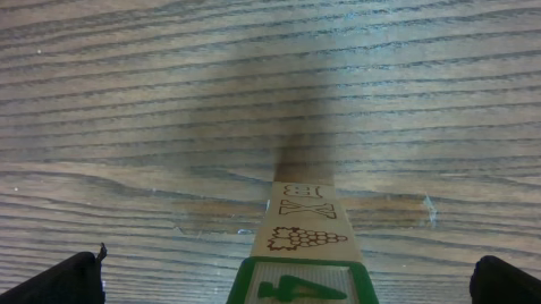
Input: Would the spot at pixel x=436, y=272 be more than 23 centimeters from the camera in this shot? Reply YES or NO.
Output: NO
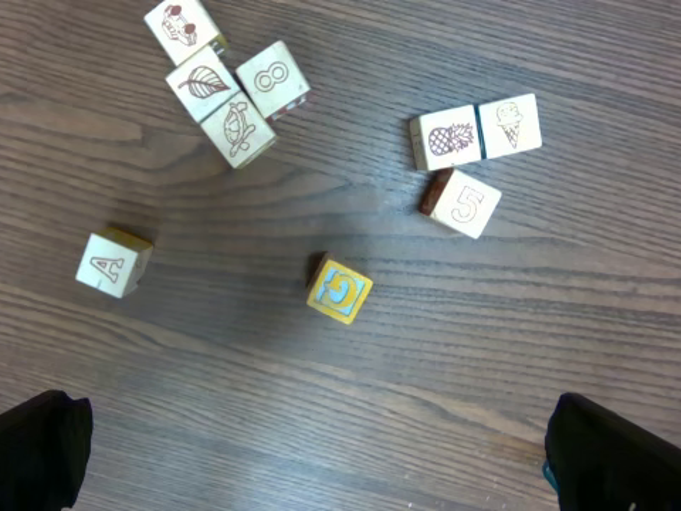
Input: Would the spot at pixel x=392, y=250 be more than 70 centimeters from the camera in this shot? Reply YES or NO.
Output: NO
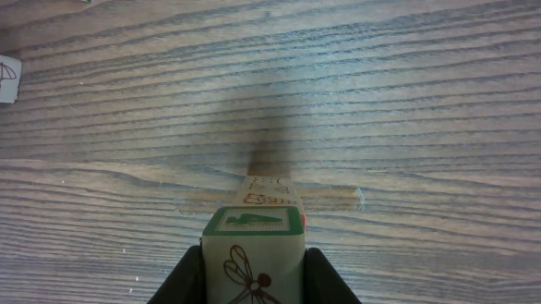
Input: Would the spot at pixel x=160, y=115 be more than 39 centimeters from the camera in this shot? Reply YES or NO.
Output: NO
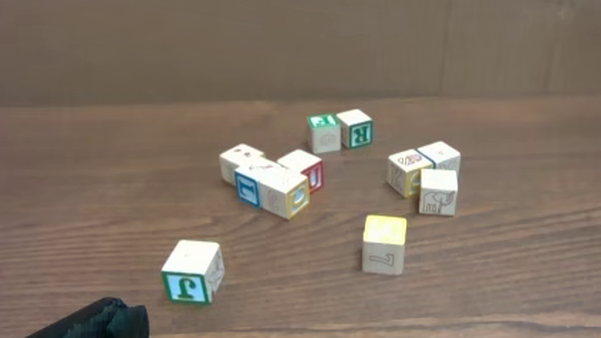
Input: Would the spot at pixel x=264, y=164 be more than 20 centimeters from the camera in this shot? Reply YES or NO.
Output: YES
